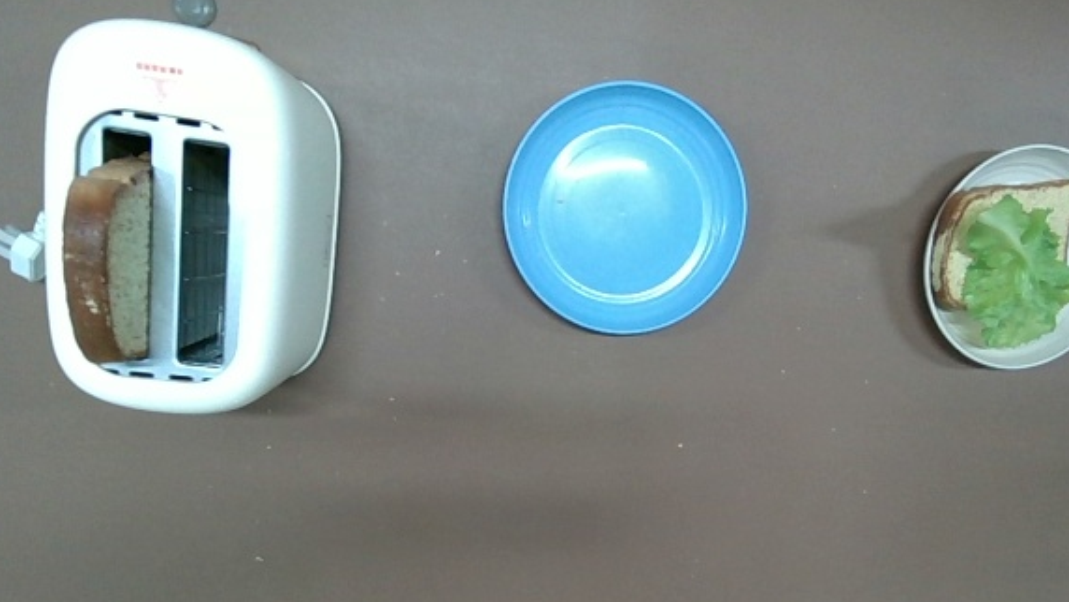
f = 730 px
1. Could a parallel gripper set to 20 inches close around the blue plate at pixel (623, 206)?
(A) No
(B) Yes
(B)
2. Please estimate the real-world length of the slice at pixel (109, 202), taking its longest visible dimension.
(A) 2.0 inches
(B) 0.5 inches
(C) 4.1 inches
(D) 0.9 inches
(C)
3. what is distance between the slice at pixel (109, 202) and the blue plate at pixel (623, 206)
(A) 8.1 inches
(B) 14.4 inches
(B)
